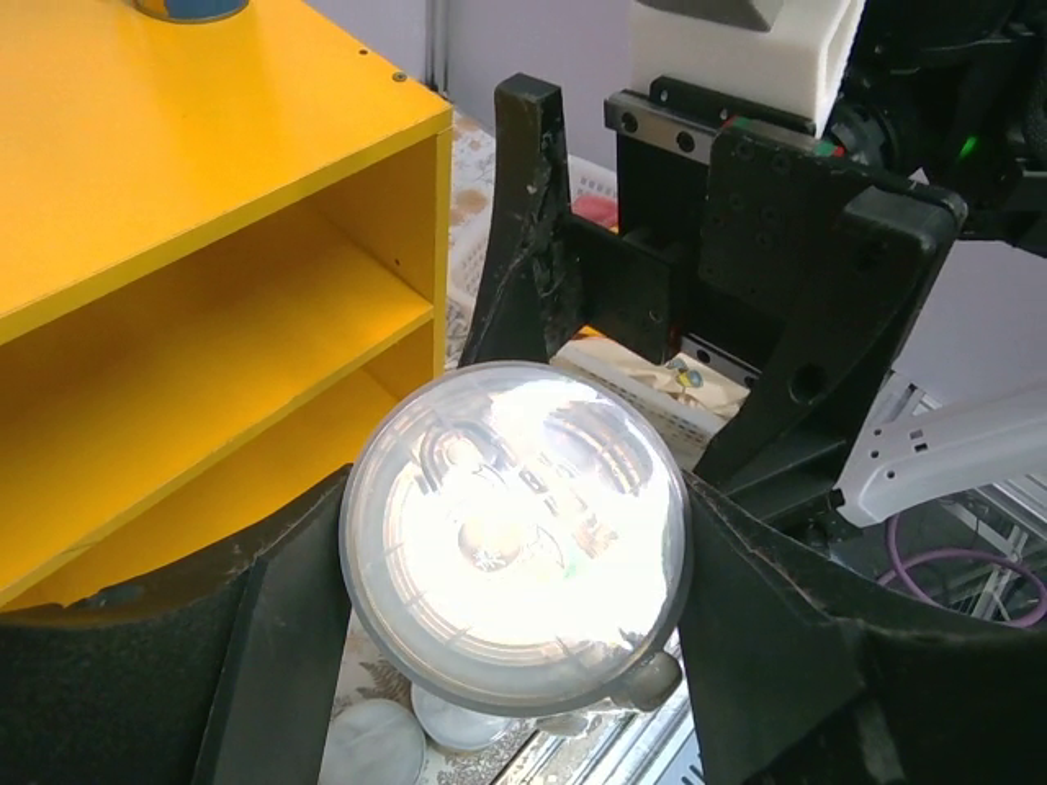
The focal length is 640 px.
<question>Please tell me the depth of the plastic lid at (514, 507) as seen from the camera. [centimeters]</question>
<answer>11.4 cm</answer>
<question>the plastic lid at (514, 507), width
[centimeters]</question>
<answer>6.1 cm</answer>
